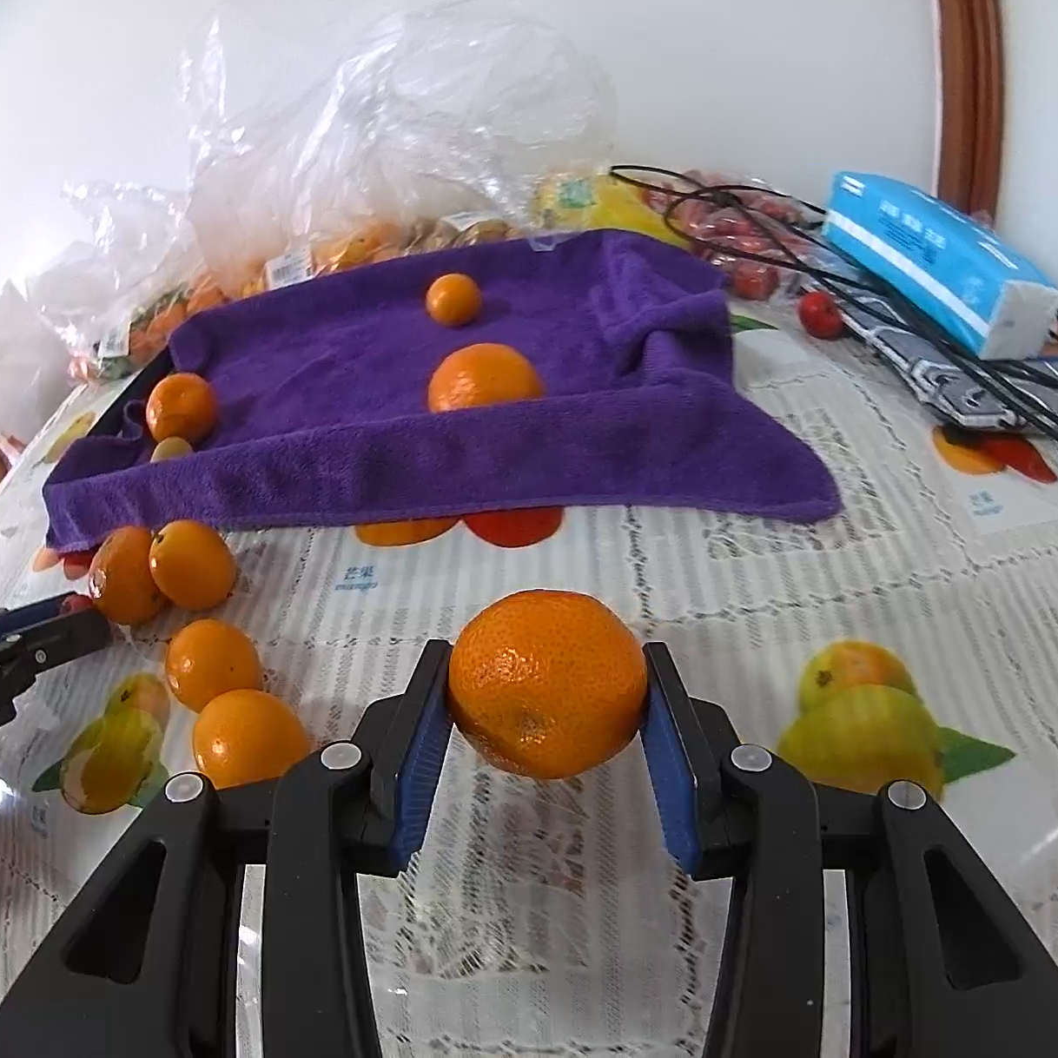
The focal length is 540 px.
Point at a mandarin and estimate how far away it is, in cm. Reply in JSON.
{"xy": [547, 694], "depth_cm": 9.1}
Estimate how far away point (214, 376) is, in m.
0.311
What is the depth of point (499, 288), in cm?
32.4
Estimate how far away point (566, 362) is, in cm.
25.4
